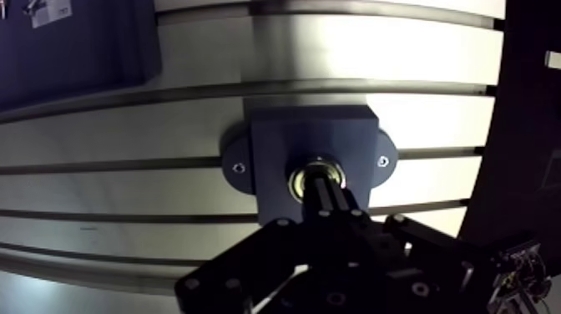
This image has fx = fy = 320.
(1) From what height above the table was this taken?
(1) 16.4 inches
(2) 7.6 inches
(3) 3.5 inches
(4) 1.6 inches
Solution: 2
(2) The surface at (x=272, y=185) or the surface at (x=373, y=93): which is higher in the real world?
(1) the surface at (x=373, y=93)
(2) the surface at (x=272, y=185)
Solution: 2
